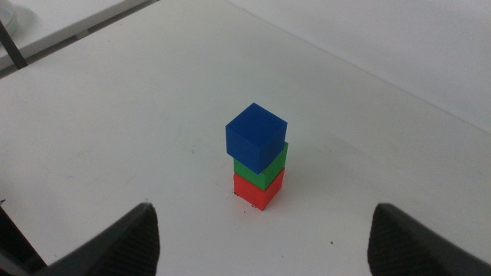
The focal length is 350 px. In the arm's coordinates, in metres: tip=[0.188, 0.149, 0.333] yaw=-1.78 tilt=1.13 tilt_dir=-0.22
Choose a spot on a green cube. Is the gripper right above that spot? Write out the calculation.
Green cube: pixel (261, 179)
Where the gripper would land: below the picture
Gap right in the picture ≈ 0.021 m
Gap up in the picture ≈ 0.200 m
Picture right, in the arm's axes = (cos(yaw), sin(yaw)) = (cos(-1.78), sin(-1.78)) = (-0.208, -0.978)
Picture up, in the arm's axes = (-sin(yaw), cos(yaw)) = (0.978, -0.208)
Move = gap right × picture right + gap up × picture up = 0.021 × (-0.208, -0.978) + 0.200 × (0.978, -0.208) = (0.191, -0.062) m
Target = tip + move = (0.188, 0.149) + (0.191, -0.062) = (0.379, 0.087) m
Length of the move = √(0.191² + (-0.062)²) = 0.201 m
Lined up (within 0.02 m)? 0.201 ≥ 0.02, so no
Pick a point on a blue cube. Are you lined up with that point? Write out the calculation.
Blue cube: pixel (256, 129)
Where the gripper would land: below the picture
Gap right in the picture ≈ 0.010 m
Gap up in the picture ≈ 0.209 m
Picture right, in the arm's axes = (cos(yaw), sin(yaw)) = (cos(-1.78), sin(-1.78)) = (-0.208, -0.978)
Picture up, in the arm's axes = (-sin(yaw), cos(yaw)) = (0.978, -0.208)
Move = gap right × picture right + gap up × picture up = 0.010 × (-0.208, -0.978) + 0.209 × (0.978, -0.208) = (0.202, -0.053) m
Target = tip + move = (0.188, 0.149) + (0.202, -0.053) = (0.390, 0.096) m
Length of the move = √(0.202² + (-0.053)²) = 0.209 m
Lined up (within 0.02 m)? 0.209 ≥ 0.02, so no
